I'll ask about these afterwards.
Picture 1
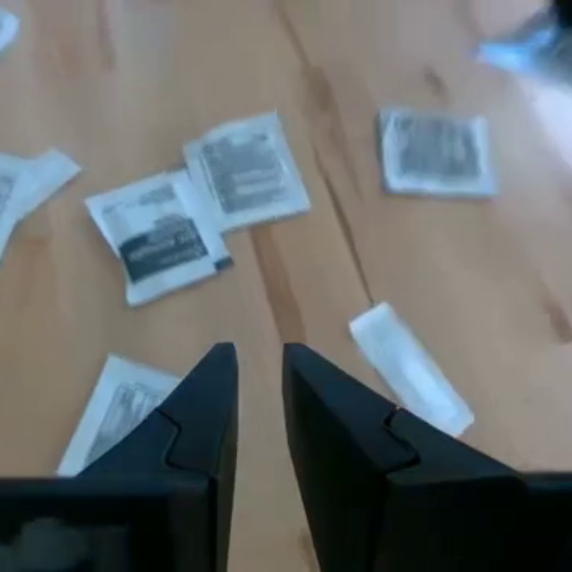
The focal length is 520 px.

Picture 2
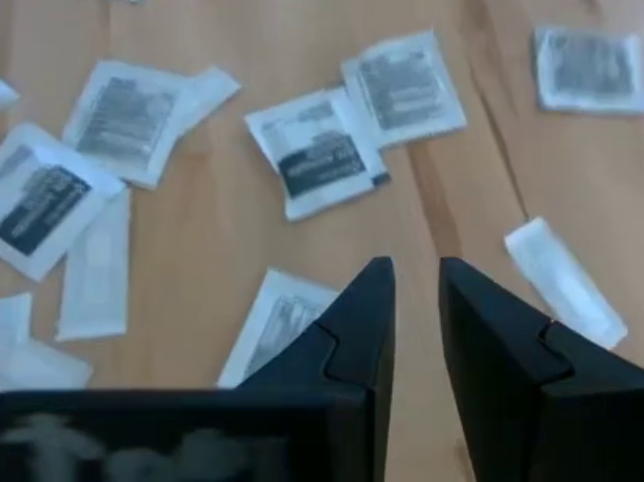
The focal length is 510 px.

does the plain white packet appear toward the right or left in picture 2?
right

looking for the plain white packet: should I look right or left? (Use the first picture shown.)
right

